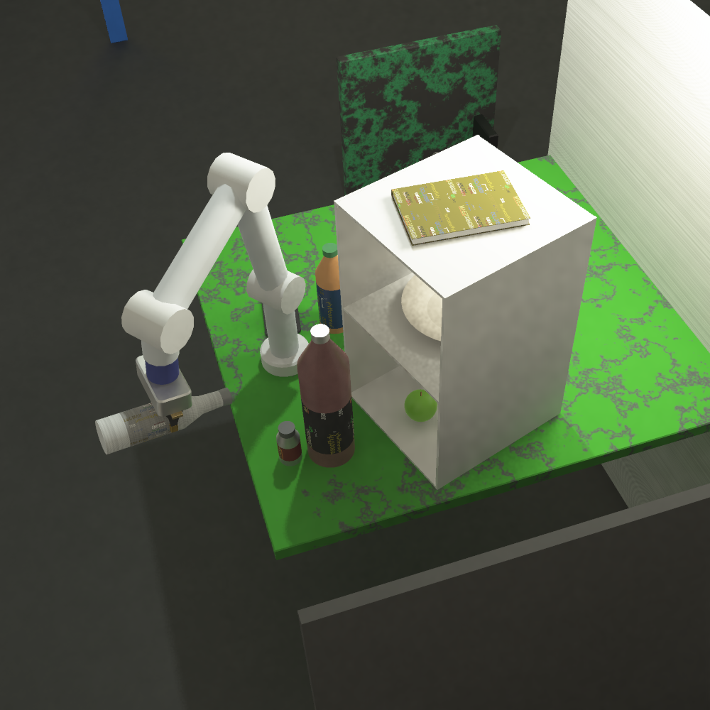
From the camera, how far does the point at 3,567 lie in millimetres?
2369

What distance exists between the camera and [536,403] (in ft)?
5.550

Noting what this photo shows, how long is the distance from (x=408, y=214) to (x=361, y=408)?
489 millimetres

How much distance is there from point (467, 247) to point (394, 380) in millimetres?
498

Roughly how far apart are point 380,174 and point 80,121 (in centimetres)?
132.4

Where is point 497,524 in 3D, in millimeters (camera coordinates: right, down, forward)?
(363, 432, 2397)

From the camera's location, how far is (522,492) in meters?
2.460

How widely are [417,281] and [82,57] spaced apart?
3.002 meters

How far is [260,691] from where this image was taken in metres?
2.122

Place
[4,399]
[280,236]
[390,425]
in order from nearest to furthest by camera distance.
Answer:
[390,425], [280,236], [4,399]

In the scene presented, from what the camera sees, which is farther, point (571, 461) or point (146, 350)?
point (571, 461)

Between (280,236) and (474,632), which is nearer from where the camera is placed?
(474,632)

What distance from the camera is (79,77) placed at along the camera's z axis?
3.985m

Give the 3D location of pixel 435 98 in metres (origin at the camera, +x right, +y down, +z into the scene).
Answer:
(0.266, -0.849, 3.106)

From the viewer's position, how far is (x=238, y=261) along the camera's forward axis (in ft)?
6.921

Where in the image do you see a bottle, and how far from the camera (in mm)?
(151, 422), 1578 mm

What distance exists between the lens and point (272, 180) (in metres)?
1.530

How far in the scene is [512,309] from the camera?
4.752 ft
